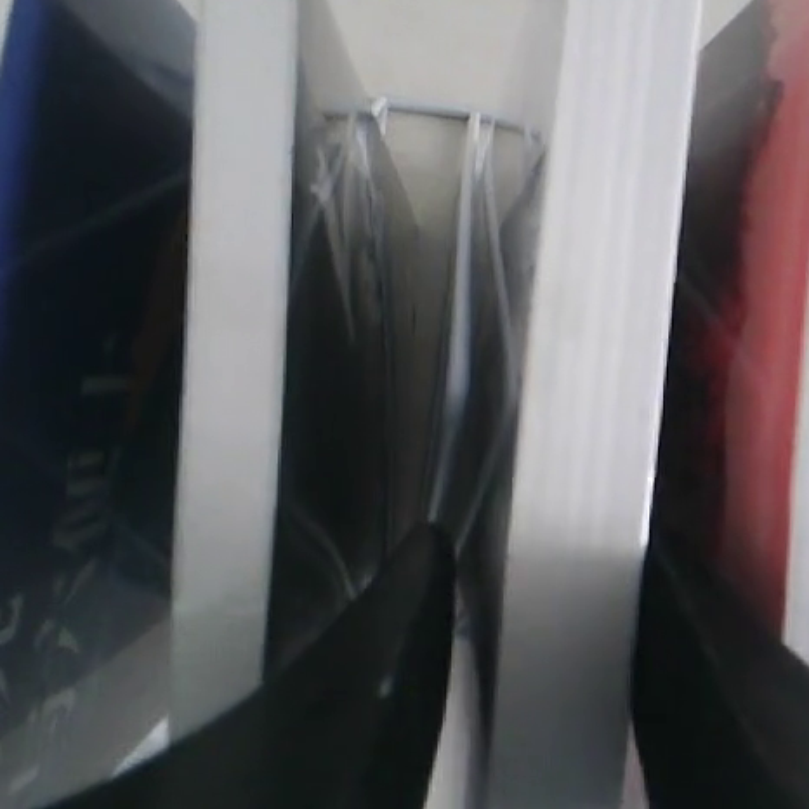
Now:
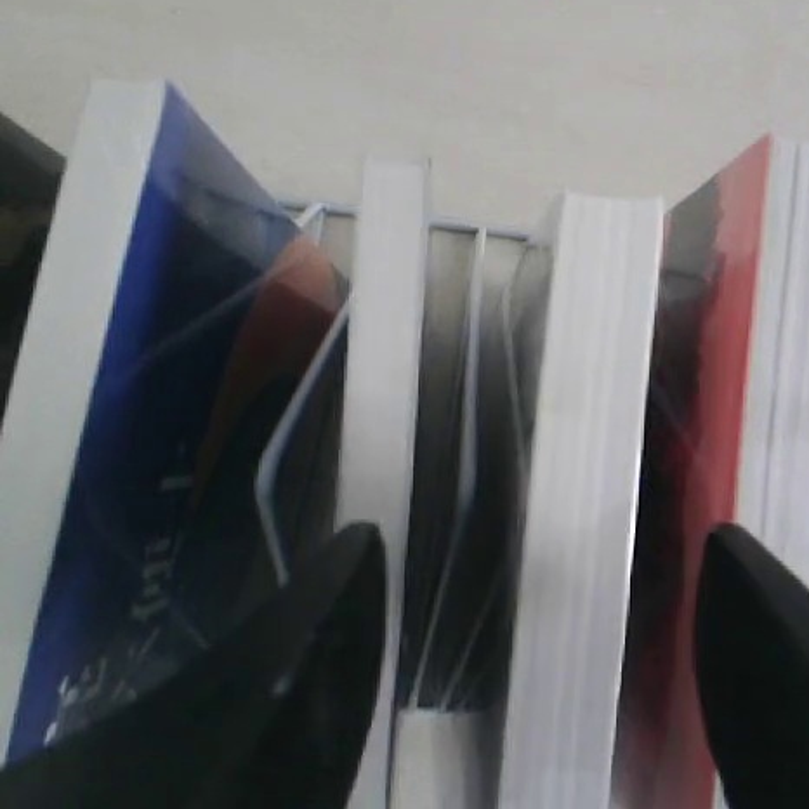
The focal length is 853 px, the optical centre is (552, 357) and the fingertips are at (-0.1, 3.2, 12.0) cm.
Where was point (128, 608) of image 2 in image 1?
[49, 536]
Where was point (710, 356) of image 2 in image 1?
[761, 217]
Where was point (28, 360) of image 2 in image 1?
out of view
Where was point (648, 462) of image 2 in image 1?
[673, 362]
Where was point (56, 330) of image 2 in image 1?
out of view
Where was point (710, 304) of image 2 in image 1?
[761, 148]
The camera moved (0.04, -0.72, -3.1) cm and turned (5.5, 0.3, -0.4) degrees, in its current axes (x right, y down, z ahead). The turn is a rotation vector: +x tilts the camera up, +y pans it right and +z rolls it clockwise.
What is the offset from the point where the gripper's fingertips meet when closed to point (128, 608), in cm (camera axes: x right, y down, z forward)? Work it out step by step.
Match in image 1: (49, 536)
Lens distortion: small
Without the rotation = (49, 536) rotated by (-5.5, -0.3, 0.4) degrees = (29, 621)
Disparity in x = 29 − 128 = -99 px
Pixels from centre = 29 − 552 = -523 px
Depth = (focal length × move right − pixels from centre × move ahead) ÷ disparity = (853 × 0.04 − (-523) × (-3.1)) ÷ (-99) = (34.12 − 1621.3) ÷ (-99) = -1587.18 ÷ (-99) = 16.0 cm
Right of the camera = (x − centre x) × depth ÷ focal length = (128 − 552) × 16.0 ÷ 853 = -8.0 cm
Down from the camera = (y − centre y) × depth ÷ focal length = (608 − 357) × 16.0 ÷ 853 = 4.7 cm
Offset = (right, down, depth) − fingertips = (-8.0, 4.7, 16.0) − (-0.1, 3.2, 12.0) = (-7.9, 1.5, 4.0) cm
If I closed now, would that point be between the fingertips? no
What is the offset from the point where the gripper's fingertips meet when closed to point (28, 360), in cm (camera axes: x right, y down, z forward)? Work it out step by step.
Match in image 1: out of view, so can't triangulate
Depth by eye ≈ 13.0 cm
Right of the camera = (x − centre x) × depth ÷ focal length = (28 − 552) × 13.0 ÷ 853 = -8.0 cm
Down from the camera = (y − centre y) × depth ÷ focal length = (360 − 357) × 13.0 ÷ 853 = 0.0 cm
Offset = (right, down, depth) − fingertips = (-8.0, 0.0, 13.0) − (-0.1, 3.2, 12.0) = (-7.9, -3.2, 1.0) cm
If I closed now, would that point be between the fingertips? no
